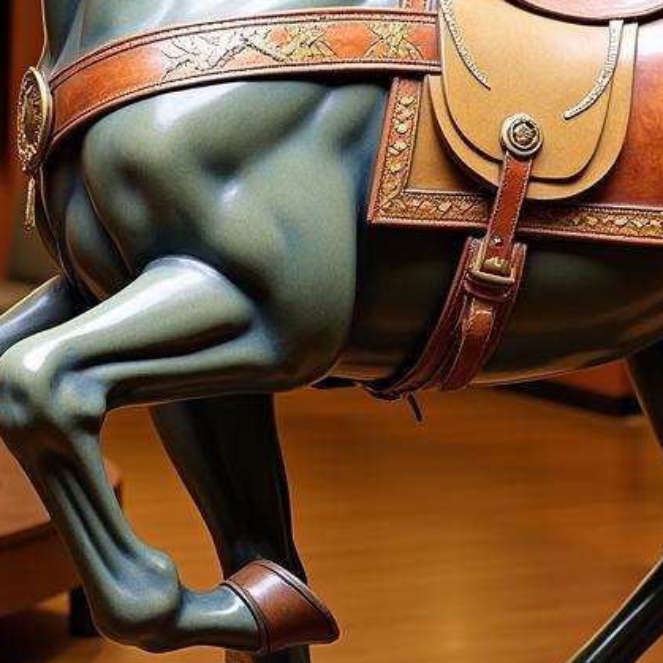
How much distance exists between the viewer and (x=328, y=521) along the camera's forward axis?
705 cm

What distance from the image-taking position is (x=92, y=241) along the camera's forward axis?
2437 millimetres

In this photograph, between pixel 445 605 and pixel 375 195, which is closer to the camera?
pixel 375 195

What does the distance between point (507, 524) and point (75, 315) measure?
14.9 feet

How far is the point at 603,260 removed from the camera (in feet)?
8.32

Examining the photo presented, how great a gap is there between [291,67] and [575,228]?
367mm

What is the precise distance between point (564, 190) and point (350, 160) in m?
0.24

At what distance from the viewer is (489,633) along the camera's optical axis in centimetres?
571

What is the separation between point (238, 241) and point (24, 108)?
320 mm

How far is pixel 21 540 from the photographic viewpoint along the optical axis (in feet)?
17.8

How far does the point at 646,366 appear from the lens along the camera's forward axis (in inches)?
119

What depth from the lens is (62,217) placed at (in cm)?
248

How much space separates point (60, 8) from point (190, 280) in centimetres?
36

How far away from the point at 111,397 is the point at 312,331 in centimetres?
22

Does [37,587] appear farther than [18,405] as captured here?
Yes

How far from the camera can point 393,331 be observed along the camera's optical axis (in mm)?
2493

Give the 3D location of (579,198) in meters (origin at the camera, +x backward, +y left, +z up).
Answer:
(-2.50, -0.27, 0.14)

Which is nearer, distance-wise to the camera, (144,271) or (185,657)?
(144,271)

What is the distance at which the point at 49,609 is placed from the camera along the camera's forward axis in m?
6.17

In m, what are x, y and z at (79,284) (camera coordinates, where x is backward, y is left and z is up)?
(-2.55, 0.27, 0.05)

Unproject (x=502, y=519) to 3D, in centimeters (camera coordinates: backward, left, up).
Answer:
(-707, -52, -57)
